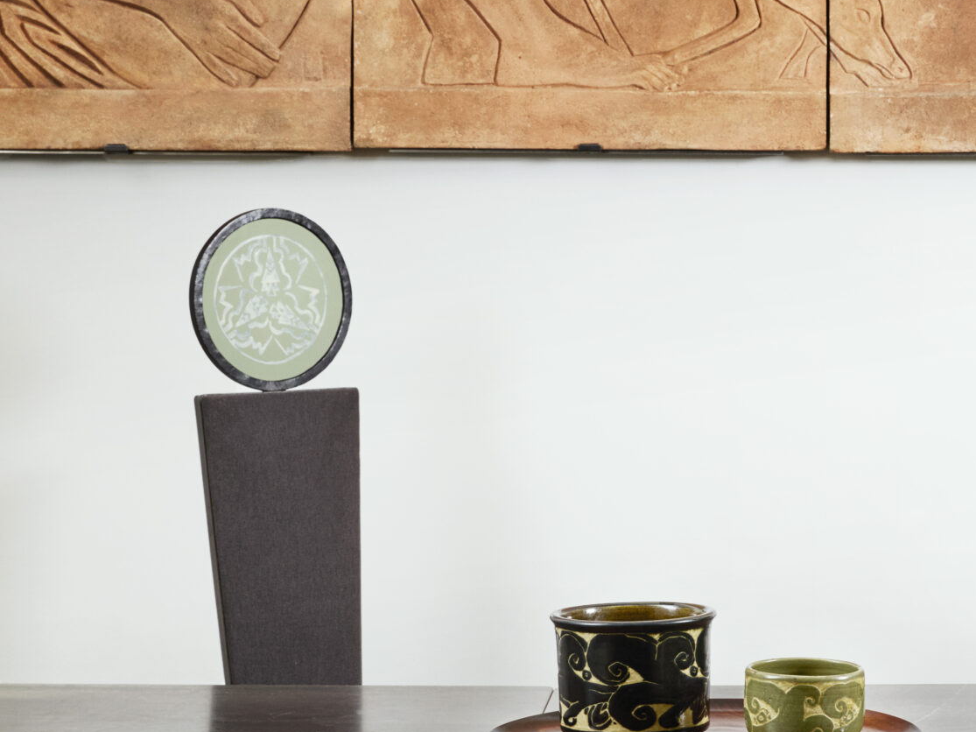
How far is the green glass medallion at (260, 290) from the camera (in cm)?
212.7
